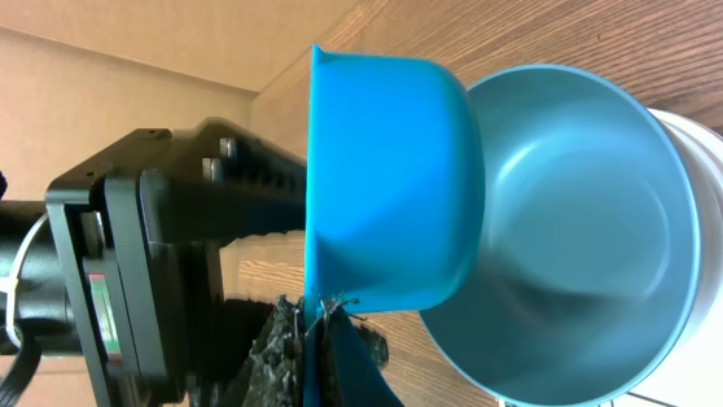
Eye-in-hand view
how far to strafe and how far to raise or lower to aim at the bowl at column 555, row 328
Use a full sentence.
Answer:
The planar move that aligns the end effector with the bowl at column 555, row 328 is 0.139 m to the right and 0.116 m down.
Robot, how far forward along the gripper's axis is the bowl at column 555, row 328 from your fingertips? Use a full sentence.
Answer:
Moving straight along its axis, the tool tip reaches the level of the bowl at column 555, row 328 after 0.116 m.
